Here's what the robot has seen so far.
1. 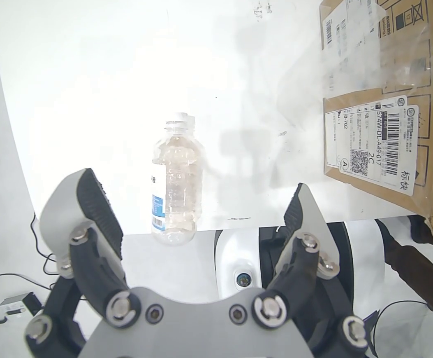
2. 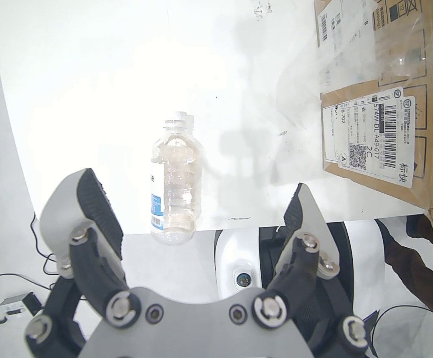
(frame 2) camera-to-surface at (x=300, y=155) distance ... 30.4 centimetres
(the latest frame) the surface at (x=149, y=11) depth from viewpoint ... 25.5 centimetres
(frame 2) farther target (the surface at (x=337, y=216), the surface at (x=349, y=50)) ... the surface at (x=337, y=216)
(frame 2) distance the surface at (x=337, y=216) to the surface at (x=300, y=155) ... 11.7 centimetres
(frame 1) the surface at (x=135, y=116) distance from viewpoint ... 28.5 centimetres
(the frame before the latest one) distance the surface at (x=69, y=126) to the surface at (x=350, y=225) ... 79.2 centimetres
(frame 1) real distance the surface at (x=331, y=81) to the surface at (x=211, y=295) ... 115.1 centimetres
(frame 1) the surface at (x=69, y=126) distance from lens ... 28.6 centimetres
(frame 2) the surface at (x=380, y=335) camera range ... 119.0 centimetres
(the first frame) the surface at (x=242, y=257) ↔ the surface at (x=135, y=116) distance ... 53.8 centimetres
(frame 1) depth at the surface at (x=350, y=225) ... 65.4 centimetres
